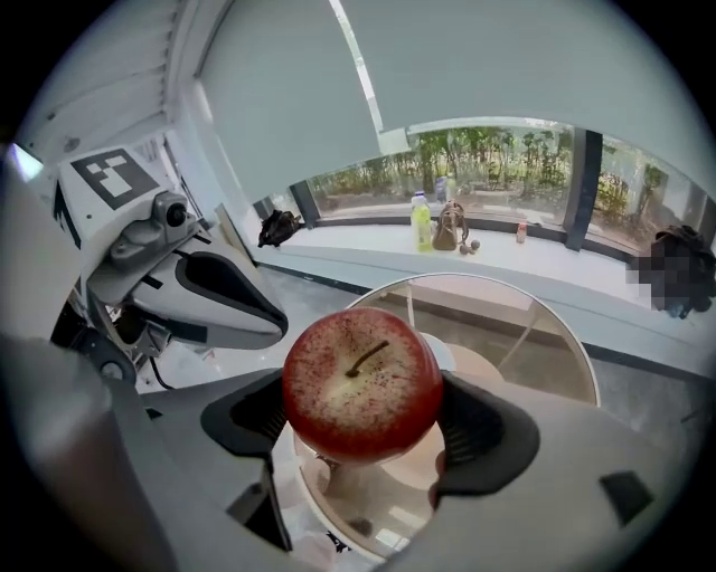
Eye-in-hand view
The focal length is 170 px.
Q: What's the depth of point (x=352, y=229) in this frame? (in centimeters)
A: 115.1 centimetres
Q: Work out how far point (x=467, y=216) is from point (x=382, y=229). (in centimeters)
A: 49.1 centimetres
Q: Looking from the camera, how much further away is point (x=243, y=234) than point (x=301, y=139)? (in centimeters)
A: 113.2 centimetres
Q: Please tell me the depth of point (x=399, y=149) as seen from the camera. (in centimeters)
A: 77.7 centimetres
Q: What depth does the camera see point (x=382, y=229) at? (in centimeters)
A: 101.0 centimetres
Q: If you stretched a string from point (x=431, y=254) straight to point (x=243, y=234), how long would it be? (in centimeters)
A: 232.5 centimetres
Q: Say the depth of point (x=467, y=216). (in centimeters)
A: 76.2 centimetres
